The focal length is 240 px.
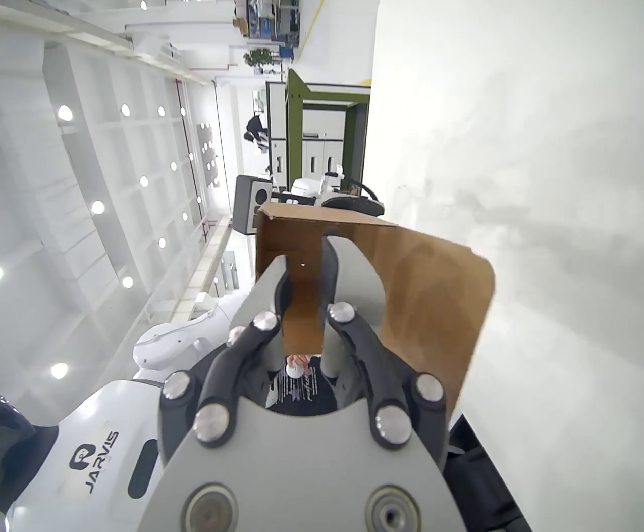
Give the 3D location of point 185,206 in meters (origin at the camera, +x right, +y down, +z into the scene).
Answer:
(-3.446, -1.510, 5.774)

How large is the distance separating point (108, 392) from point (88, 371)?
4933mm

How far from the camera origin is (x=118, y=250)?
13.656 feet

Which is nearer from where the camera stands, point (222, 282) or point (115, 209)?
point (115, 209)

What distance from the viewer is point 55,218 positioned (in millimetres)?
3089

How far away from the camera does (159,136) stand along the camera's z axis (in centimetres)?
480.6

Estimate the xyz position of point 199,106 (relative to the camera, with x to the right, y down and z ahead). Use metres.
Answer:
(-2.938, -3.800, 5.282)

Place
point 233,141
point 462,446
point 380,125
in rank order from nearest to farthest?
point 380,125, point 462,446, point 233,141

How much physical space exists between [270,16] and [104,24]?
2.624 metres

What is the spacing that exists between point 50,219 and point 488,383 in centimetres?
497.2

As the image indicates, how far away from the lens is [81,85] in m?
3.076

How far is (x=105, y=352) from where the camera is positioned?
3.900m

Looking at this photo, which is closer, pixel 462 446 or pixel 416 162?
pixel 416 162

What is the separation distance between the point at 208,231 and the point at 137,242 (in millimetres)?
2187

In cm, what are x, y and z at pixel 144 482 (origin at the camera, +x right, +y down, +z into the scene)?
(-22.9, 28.1, 28.7)

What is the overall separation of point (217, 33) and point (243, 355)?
5.446 meters

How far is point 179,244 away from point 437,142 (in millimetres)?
6463

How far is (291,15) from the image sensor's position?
327.5cm

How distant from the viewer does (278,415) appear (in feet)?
0.205

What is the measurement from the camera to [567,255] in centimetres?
19.4

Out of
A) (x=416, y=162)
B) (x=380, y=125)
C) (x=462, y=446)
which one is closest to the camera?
(x=416, y=162)

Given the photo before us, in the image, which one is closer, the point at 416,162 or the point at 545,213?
the point at 545,213

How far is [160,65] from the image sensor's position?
4070 millimetres
